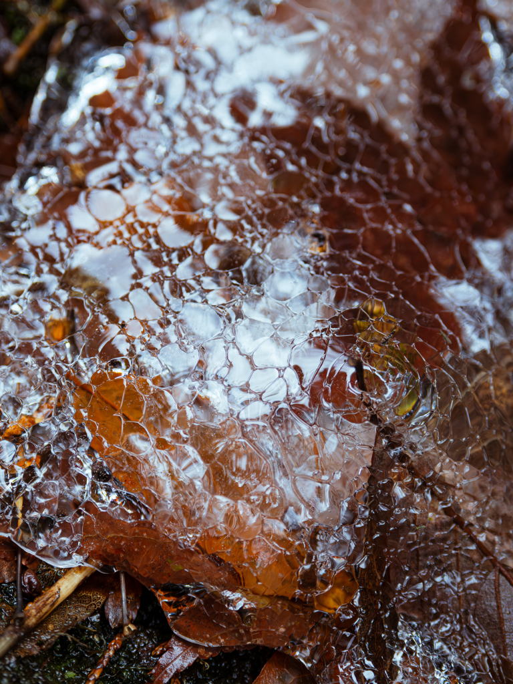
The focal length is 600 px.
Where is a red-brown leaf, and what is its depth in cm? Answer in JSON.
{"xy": [116, 602], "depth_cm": 11.5}
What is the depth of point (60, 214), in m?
0.135
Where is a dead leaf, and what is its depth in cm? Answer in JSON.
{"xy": [67, 614], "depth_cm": 11.1}
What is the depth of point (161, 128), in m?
0.147
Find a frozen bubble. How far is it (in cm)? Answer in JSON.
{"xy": [101, 270], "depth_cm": 12.8}
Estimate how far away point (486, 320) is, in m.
0.139
